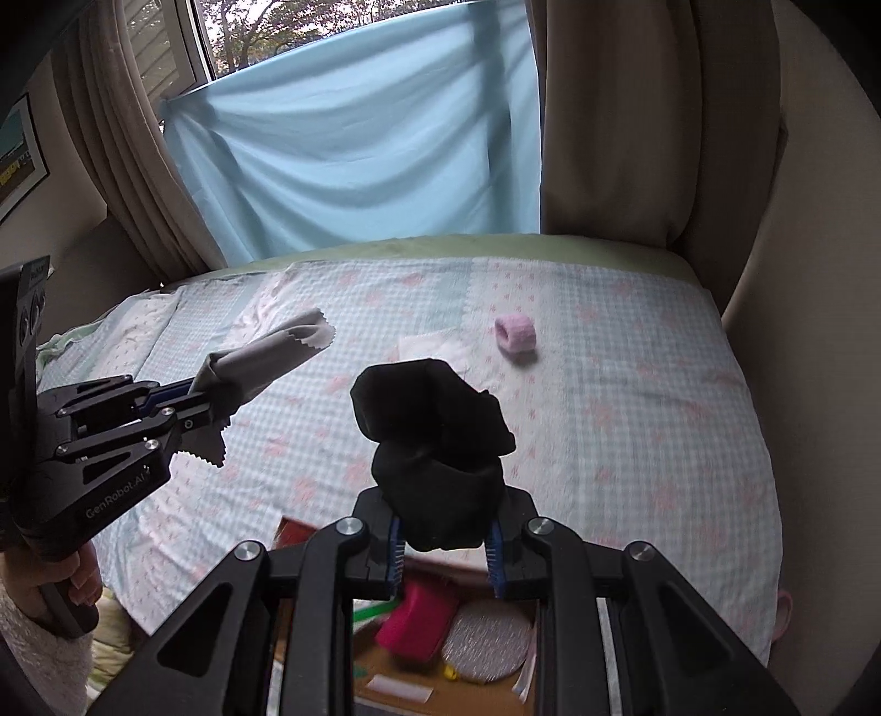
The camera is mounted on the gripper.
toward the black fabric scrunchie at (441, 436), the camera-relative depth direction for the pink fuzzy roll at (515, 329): closer
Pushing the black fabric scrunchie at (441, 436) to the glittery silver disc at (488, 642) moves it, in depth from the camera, farther
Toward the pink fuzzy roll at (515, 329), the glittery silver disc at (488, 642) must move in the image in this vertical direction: up.
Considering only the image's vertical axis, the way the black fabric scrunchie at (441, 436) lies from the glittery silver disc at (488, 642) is up.
